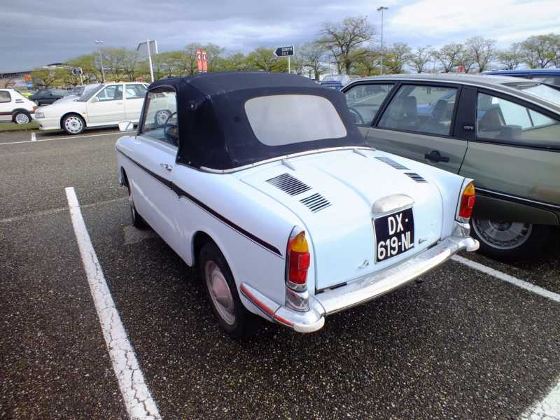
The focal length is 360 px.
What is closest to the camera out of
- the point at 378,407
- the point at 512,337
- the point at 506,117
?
the point at 378,407

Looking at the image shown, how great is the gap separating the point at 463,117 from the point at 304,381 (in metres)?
2.73

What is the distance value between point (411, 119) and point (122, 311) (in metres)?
3.34

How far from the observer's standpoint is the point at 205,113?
2.49 m

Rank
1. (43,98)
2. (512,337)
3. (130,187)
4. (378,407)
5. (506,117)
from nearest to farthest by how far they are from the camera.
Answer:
(378,407)
(512,337)
(506,117)
(130,187)
(43,98)

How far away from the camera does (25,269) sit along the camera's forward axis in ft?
11.3

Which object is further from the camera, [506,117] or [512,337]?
[506,117]

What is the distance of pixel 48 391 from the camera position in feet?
6.75

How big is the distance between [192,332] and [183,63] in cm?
5448

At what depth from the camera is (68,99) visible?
12.8 metres

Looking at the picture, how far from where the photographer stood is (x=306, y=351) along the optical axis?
7.74 ft

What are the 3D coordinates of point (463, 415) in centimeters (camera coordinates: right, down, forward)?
(94, 106, 187)

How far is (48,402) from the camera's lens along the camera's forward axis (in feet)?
6.53

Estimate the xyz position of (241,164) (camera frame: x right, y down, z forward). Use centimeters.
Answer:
(-25, -30, 236)

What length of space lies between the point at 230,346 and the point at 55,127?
11952 mm

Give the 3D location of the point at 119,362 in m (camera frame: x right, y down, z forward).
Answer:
(-1.00, 0.95, 2.26)

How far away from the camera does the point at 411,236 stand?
2211 millimetres

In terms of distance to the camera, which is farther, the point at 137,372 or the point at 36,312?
the point at 36,312

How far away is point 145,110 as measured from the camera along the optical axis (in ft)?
11.9

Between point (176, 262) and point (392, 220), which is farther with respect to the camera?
point (176, 262)

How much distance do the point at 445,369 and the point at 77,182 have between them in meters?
6.25

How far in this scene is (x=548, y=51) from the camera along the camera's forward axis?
51531mm

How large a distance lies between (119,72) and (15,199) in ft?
200
